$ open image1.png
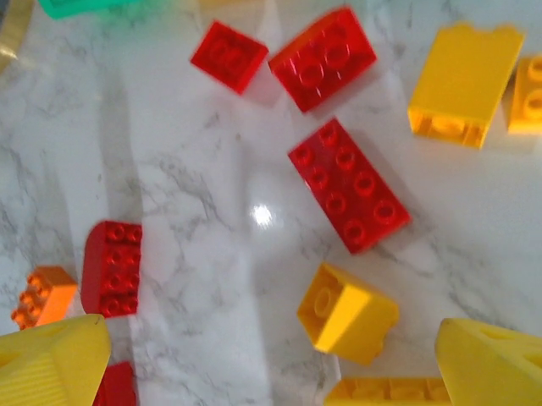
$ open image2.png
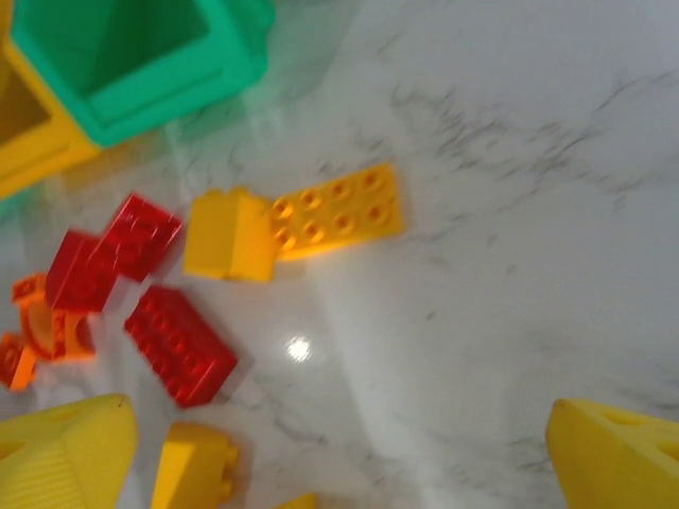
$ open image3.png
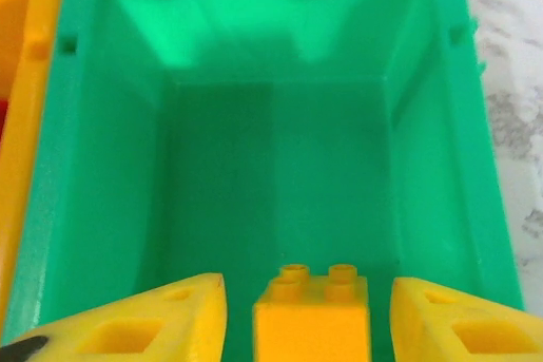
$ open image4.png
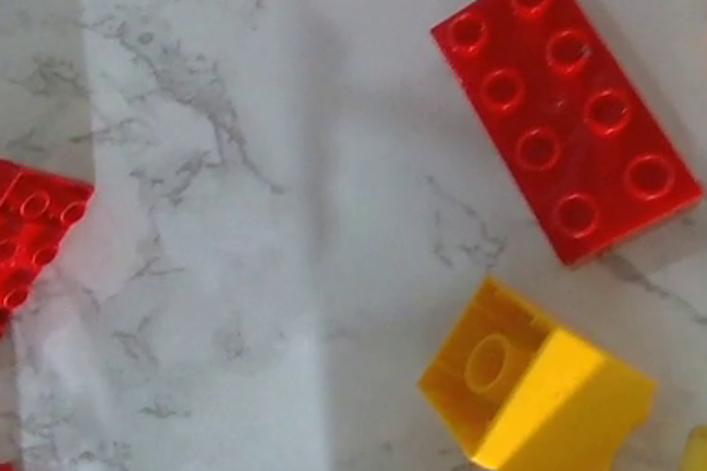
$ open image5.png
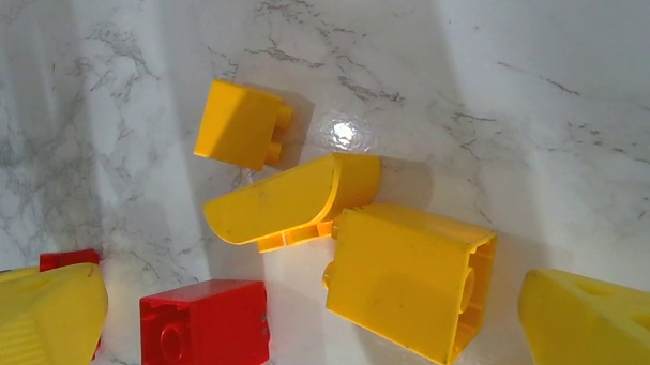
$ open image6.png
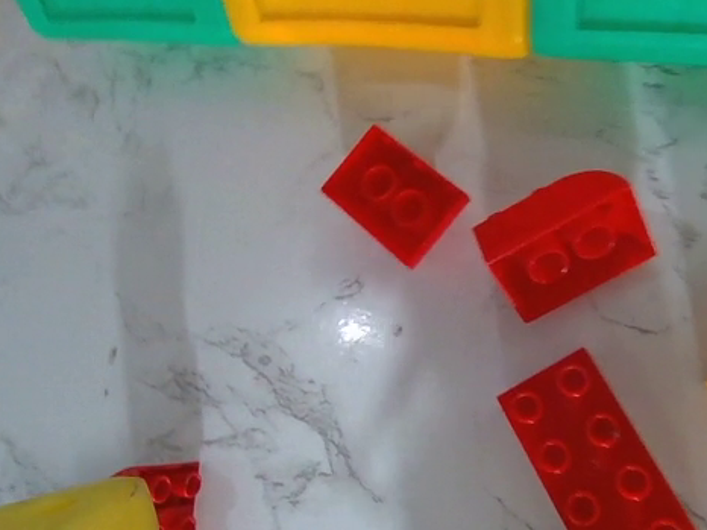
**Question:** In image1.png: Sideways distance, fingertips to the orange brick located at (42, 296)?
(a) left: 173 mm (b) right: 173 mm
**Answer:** a

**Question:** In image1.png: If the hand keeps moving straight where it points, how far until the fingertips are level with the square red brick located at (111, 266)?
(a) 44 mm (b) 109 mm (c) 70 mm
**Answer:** b

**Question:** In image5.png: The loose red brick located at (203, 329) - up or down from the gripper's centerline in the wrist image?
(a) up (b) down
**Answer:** b

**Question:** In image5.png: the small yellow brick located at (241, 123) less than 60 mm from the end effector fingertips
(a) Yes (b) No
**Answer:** b

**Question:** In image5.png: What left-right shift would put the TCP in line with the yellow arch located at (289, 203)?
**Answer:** left: 8 mm

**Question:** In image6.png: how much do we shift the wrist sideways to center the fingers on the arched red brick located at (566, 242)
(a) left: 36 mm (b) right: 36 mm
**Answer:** b

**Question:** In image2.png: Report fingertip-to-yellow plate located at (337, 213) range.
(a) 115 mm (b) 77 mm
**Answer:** a

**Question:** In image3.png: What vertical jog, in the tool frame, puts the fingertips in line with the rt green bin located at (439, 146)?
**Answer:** up: 19 mm

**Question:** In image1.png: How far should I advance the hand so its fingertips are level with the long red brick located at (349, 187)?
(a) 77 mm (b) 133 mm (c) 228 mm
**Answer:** a

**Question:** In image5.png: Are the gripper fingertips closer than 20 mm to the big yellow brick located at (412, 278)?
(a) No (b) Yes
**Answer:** a

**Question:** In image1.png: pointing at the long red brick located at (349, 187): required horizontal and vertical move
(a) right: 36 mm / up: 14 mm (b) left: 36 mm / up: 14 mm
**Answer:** a

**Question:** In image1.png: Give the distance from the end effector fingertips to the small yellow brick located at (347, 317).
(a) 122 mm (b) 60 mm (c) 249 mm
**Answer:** b

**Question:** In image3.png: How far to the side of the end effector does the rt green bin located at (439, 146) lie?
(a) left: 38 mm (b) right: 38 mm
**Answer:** b

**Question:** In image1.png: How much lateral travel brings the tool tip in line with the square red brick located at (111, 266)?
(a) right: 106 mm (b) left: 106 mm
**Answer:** b

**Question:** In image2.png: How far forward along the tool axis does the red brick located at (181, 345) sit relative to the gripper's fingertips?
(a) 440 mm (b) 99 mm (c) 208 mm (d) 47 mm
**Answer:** b

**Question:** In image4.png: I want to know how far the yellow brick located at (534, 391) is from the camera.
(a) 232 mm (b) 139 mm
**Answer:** b

